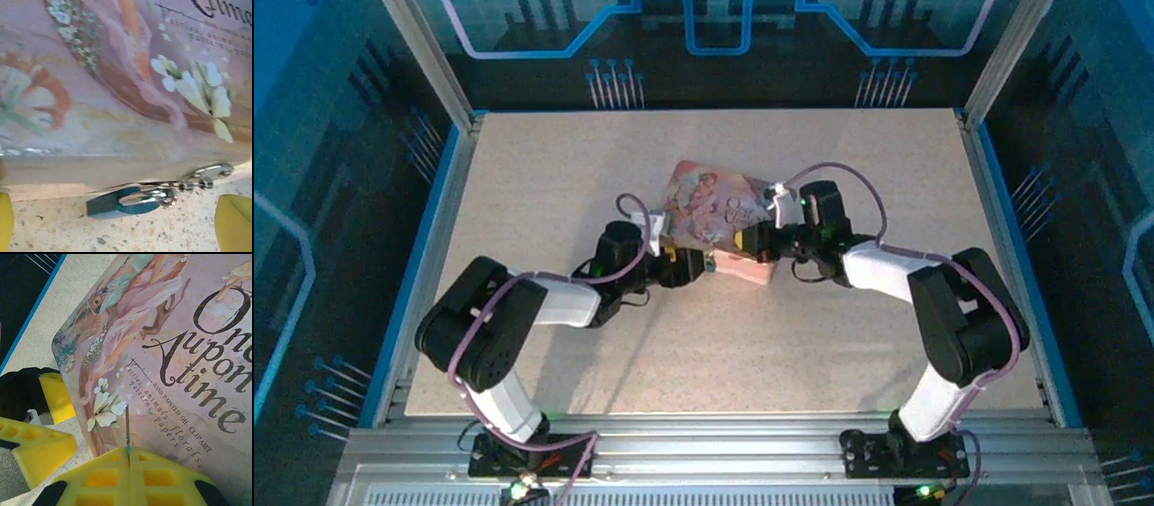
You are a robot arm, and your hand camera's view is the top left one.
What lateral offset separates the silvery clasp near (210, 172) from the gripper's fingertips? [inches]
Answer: That's 1.2 in right.
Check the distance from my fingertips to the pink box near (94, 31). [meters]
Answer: It measures 0.054 m.
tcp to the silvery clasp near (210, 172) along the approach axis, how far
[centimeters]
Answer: Estimated 1.0 cm.
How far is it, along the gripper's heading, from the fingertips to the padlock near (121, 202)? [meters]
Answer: 0.017 m ahead.
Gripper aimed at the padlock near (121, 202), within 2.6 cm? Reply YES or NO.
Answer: YES.
